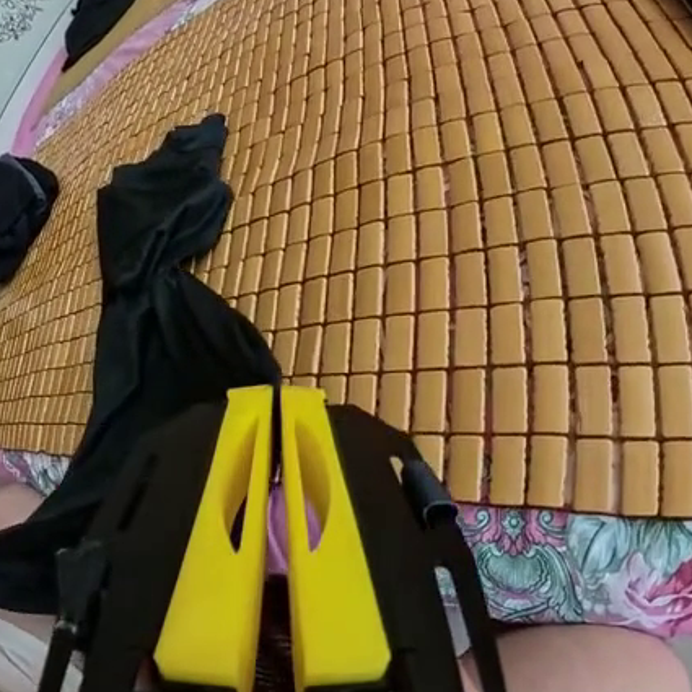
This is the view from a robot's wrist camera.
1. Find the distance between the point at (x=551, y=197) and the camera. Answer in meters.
0.282 metres
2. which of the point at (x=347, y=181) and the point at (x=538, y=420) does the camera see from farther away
The point at (x=347, y=181)
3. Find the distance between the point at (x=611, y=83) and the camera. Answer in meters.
0.277 metres
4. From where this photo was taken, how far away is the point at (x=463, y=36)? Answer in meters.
0.364 metres
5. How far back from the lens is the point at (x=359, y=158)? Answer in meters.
0.368 metres
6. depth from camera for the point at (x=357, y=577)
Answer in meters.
0.068 metres
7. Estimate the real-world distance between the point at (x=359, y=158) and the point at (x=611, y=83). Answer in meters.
0.207 metres
